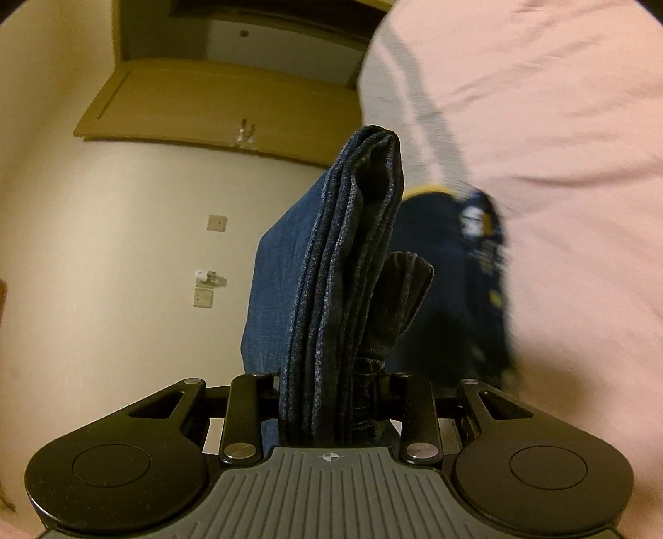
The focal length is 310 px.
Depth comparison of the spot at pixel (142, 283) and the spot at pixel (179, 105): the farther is the spot at pixel (179, 105).
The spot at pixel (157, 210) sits 1.4 meters from the camera.
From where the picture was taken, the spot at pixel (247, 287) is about 1.4 meters away.
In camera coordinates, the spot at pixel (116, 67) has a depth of 1.5 meters.
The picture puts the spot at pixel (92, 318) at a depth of 1.1 meters.
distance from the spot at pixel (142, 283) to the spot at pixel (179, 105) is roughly 1.2 meters
